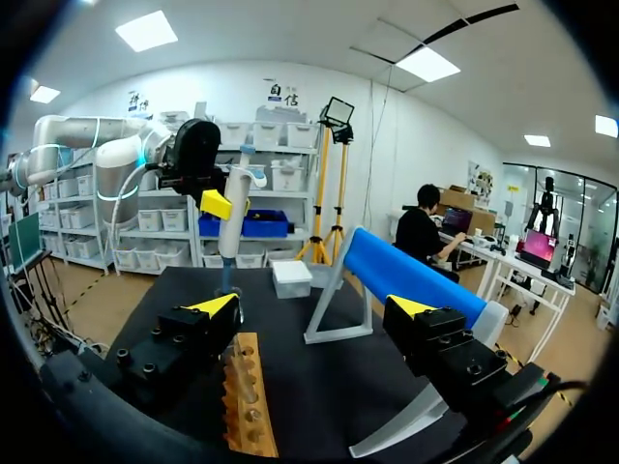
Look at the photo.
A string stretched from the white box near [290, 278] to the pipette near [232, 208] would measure 0.38 m.
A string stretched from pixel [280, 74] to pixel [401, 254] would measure 2.63 m.
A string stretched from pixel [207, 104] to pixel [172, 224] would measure 1.43 m.
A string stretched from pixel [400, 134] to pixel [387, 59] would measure 1.18 m.
